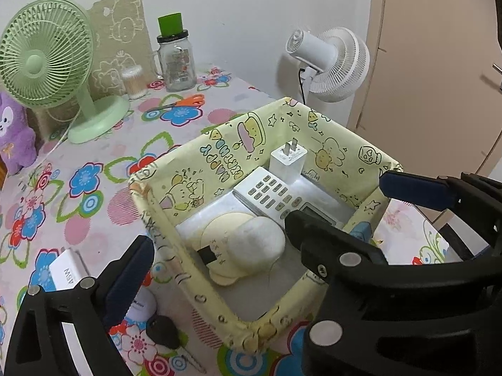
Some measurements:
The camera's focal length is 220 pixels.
Suppose this photo were printed on window glass so it reads correctly from indoors. Seen from indoors, is the white charger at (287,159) to the right or left of the black car key at (161,329)? Answer in JSON.
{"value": "right"}
Sliding a ruler held flat across the picture from its top edge downward, which of the black car key at (161,329) or the white charger does the ruler reach first? Answer in JSON.
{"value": "the white charger"}
Pushing the white charger away from the black car key at (161,329): right or left, camera view? Answer in JSON.
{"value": "right"}
